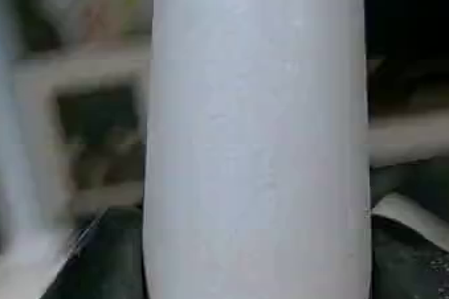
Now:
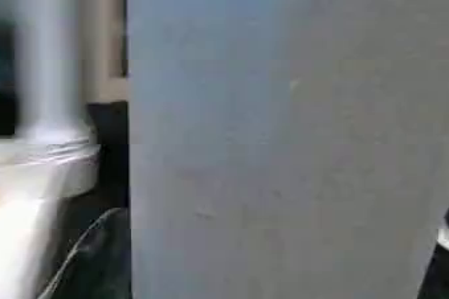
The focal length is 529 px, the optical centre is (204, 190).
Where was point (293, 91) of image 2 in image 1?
out of view
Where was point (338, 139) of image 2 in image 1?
out of view
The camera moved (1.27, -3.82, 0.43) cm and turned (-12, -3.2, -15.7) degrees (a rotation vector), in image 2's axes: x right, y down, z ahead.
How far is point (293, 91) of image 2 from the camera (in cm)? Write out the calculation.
Match in image 1: out of view, so can't triangulate
Depth ≈ 4.9 cm
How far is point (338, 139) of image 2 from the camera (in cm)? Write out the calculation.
Match in image 1: out of view, so can't triangulate
Depth ≈ 5.1 cm
